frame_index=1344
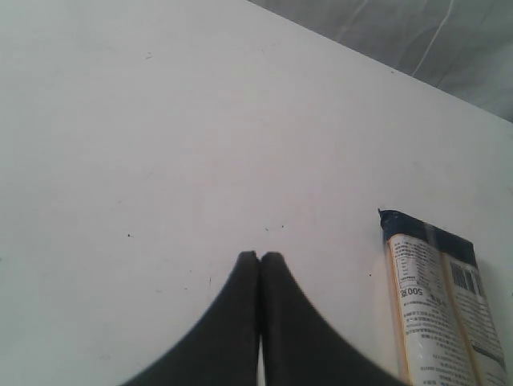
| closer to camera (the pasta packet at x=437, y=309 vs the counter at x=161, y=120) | pasta packet |
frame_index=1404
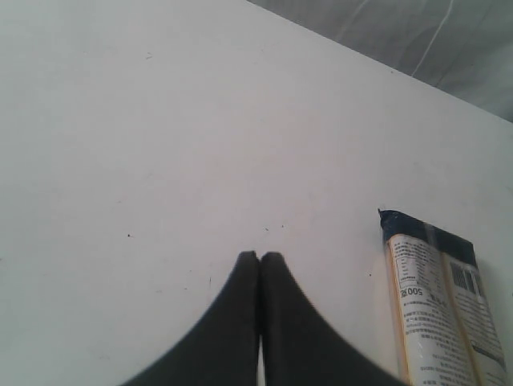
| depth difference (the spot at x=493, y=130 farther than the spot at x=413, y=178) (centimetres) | 16.5 |
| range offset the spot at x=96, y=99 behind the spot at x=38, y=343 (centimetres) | 15.7 |
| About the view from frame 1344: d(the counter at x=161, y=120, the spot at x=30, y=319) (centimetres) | 20.7 |
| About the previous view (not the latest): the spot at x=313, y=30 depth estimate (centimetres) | 71.8 |
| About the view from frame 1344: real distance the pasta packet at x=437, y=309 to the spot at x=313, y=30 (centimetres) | 56.9 |
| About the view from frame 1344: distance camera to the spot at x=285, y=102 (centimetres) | 47.2 |
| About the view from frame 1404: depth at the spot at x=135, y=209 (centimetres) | 29.2 |
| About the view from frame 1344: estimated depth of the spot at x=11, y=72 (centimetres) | 36.2 |
